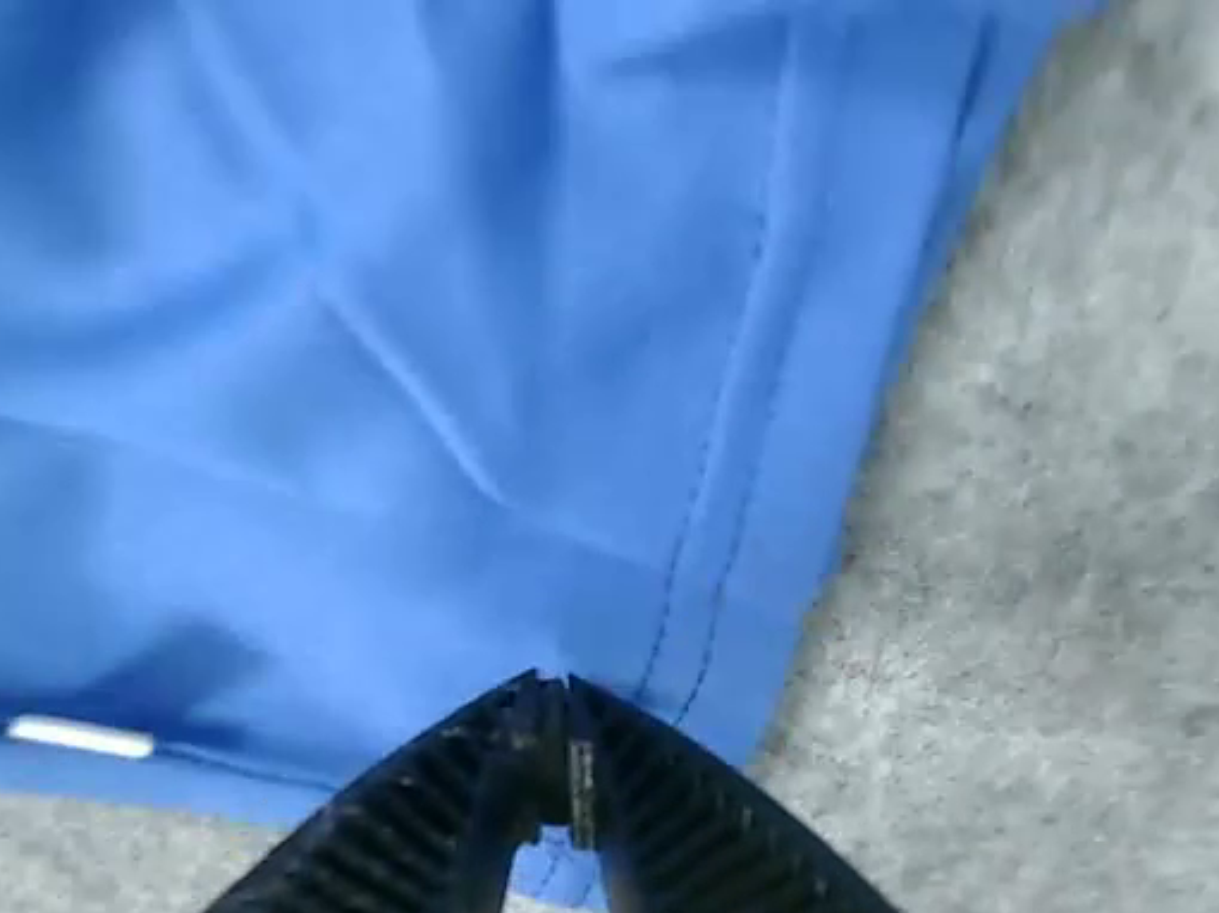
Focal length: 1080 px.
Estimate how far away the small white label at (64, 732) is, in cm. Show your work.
Real size ≈ 2.0 cm
Endpoints: (11, 724), (155, 748)
Apparent size = √((155 − 11)² + (748 − 724)²) = 146 px
Distance from the camera = focal length × real size ÷ apparent size = 1080 × 2.0 ÷ 146 = 14.8 cm
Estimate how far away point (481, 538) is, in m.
0.13
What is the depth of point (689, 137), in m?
0.11
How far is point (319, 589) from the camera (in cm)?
13.5
